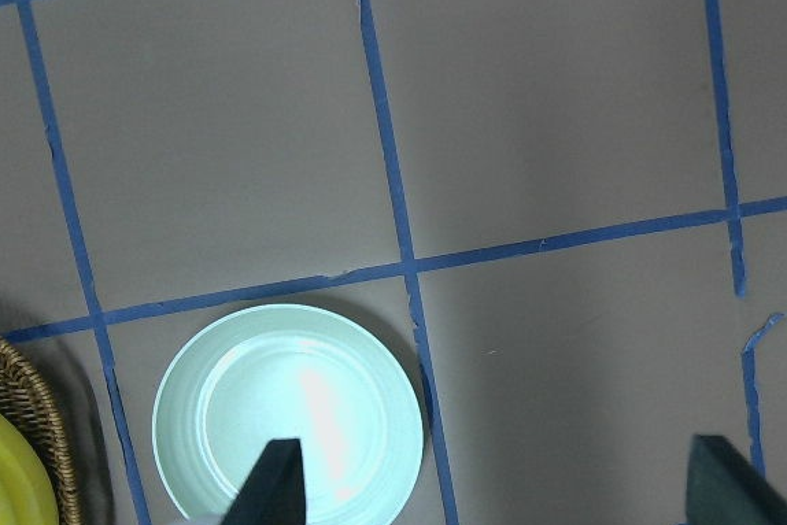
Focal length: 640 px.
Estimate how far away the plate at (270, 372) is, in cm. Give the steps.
Actual size ≈ 19.7 cm
Opposite edges: (166, 373), (415, 483)
Size in pixels = √((415 - 166)² + (483 - 373)²) = 272 px
Depth = focal length × actual size / size in pixels = 640 × 19.7 / 272 = 46.4 cm
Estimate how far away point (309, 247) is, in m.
0.47
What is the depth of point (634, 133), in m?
0.46
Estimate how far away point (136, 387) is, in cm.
48.8
